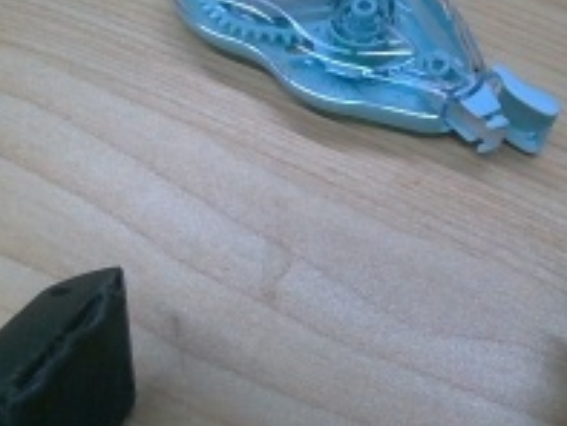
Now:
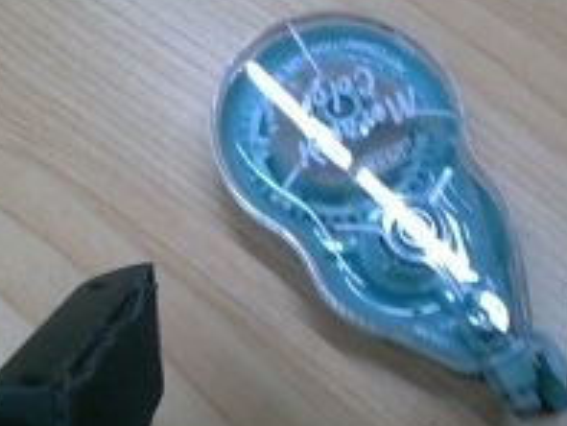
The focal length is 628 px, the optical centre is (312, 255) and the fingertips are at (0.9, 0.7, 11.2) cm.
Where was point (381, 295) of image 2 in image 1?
[343, 74]
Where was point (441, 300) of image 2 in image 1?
[398, 64]
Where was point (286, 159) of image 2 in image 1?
out of view
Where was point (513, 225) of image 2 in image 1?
[451, 1]
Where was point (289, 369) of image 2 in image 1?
[269, 160]
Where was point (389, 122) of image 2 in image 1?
out of view
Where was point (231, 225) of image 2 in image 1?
[197, 64]
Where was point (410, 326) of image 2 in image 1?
[374, 100]
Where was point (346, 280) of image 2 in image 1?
[309, 65]
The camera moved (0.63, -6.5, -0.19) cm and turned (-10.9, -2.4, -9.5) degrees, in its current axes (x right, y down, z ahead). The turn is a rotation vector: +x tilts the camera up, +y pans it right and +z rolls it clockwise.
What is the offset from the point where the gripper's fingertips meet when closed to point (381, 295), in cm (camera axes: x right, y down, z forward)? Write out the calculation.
Match in image 1: (343, 74)
Lens distortion: small
With the camera's turn undone = (343, 74) rotated by (10.9, 2.4, 9.5) degrees = (415, -54)
Shift in y = -54 - 295 = -349 px
Pixels from centre = -54 - 255 = -309 px
Depth = (focal length * move down - pixels from centre * move ahead) / shift = (628 * (-6.5) - (-309) * (-0.19)) / (-349) = (-4082 - 58.71) / (-349) = -4140.71 / (-349) = 11.9 cm
Right of the camera = (x - centre x) * depth / focal length = (381 - 312) * 11.9 / 628 = 1.3 cm
Down from the camera = (y - centre y) * depth / focal length = (295 - 255) * 11.9 / 628 = 0.8 cm
From the fingertips = (right, down, depth) - fingertips = (1.3, 0.8, 11.9) - (0.9, 0.7, 11.2) = (0.4, 0.1, 0.7) cm
Between the fingers? maybe
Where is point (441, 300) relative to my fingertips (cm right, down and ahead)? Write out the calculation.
Match in image 1: (398, 64)
Lens distortion: small
With the camera's turn undone = (398, 64) rotated by (10.9, 2.4, 9.5) degrees = (476, -57)
Shift in y = -57 - 300 = -357 px
Pixels from centre = -57 - 255 = -312 px
Depth = (focal length * move down - pixels from centre * move ahead) / shift = (628 * (-6.5) - (-312) * (-0.19)) / (-357) = (-4082 - 59.28) / (-357) = -4141.28 / (-357) = 11.6 cm
Right of the camera = (x - centre x) * depth / focal length = (441 - 312) * 11.6 / 628 = 2.4 cm
Down from the camera = (y - centre y) * depth / focal length = (300 - 255) * 11.6 / 628 = 0.8 cm
From the fingertips = (right, down, depth) - fingertips = (2.4, 0.8, 11.6) - (0.9, 0.7, 11.2) = (1.5, 0.1, 0.4) cm
Between the fingers? yes
